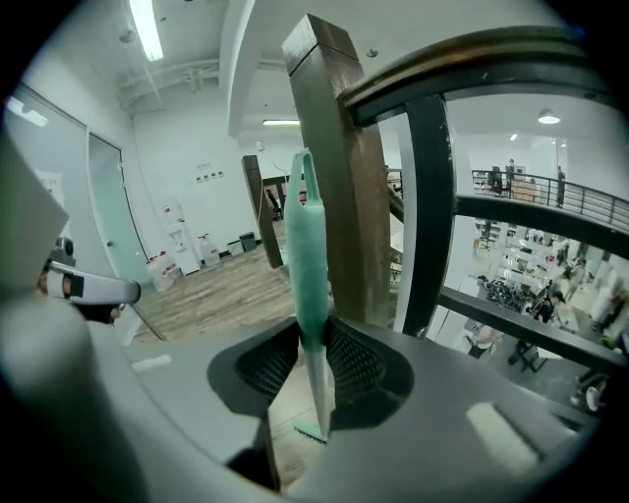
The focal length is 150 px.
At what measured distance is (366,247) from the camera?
13.54 inches

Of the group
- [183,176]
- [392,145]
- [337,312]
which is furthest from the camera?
[392,145]

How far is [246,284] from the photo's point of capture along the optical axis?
59.46 inches

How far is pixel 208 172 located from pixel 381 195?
9.412 feet

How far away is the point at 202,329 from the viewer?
936 mm

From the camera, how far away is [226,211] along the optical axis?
2.390 meters

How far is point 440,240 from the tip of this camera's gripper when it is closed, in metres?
0.245

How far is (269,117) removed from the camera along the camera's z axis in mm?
3319

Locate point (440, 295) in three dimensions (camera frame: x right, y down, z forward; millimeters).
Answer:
(242, 96, 229)

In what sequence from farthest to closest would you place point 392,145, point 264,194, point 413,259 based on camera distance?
1. point 392,145
2. point 264,194
3. point 413,259

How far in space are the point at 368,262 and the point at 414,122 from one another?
0.307 m

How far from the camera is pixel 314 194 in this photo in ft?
0.271

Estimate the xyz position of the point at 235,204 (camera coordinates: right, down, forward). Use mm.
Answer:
(-1438, -730, 2455)

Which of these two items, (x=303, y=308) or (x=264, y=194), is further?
(x=264, y=194)

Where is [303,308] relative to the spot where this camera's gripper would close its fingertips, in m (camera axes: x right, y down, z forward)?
(-0.001, -0.011, -0.013)

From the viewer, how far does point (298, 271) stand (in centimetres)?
8.9

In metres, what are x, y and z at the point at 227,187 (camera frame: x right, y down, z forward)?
(-1.546, -1.026, 2.315)

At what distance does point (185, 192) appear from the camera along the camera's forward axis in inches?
76.33

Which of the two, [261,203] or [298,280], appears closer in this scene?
[298,280]

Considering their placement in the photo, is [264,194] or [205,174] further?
[205,174]

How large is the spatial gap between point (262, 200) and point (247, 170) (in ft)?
1.164

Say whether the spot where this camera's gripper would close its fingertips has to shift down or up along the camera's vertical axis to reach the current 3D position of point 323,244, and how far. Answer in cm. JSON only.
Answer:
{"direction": "up", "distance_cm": 5.4}

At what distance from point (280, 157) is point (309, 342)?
5.496m

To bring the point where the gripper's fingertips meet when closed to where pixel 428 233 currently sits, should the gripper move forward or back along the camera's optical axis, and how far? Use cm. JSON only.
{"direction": "forward", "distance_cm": 11.4}

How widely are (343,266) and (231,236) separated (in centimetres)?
265.3

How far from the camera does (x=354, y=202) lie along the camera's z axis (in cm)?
30.3

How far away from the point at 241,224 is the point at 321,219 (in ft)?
9.407
